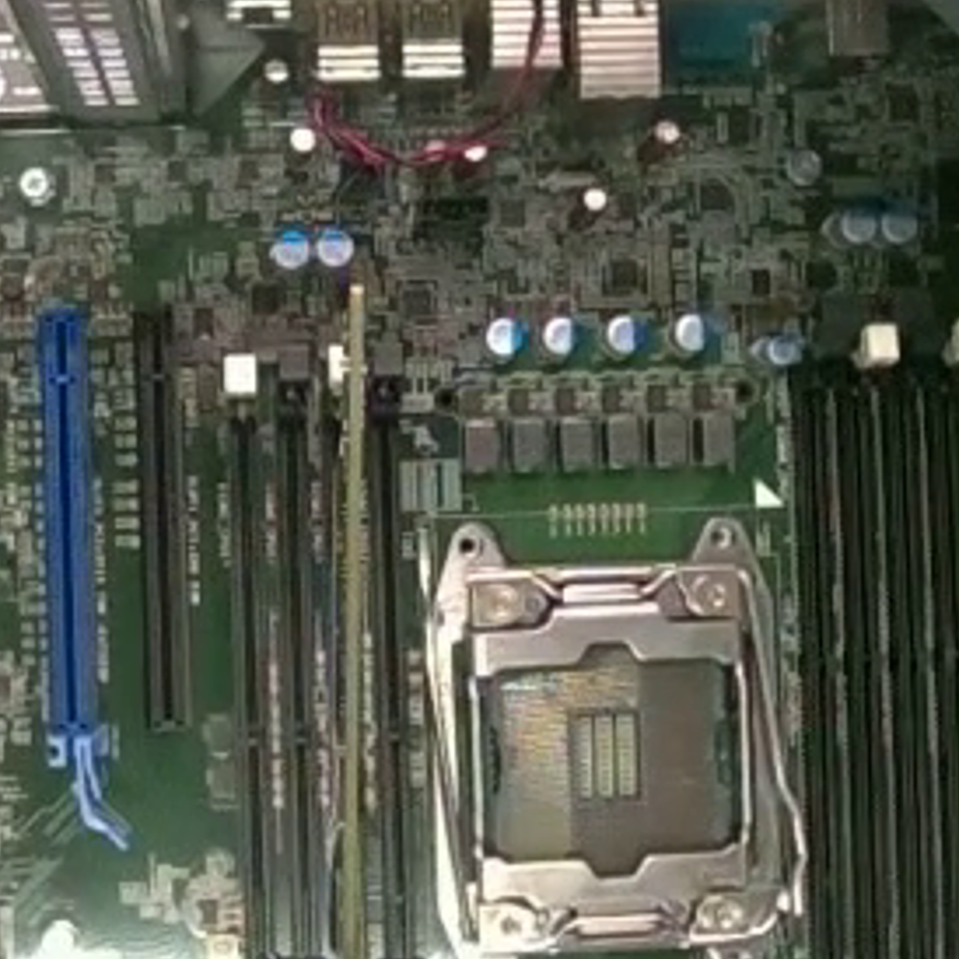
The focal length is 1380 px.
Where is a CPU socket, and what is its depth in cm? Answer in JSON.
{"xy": [614, 792], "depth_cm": 30.0}
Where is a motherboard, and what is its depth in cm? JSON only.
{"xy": [162, 561], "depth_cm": 30.0}
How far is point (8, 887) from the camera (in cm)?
29.9
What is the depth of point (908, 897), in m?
0.300
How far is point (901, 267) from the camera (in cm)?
30.6
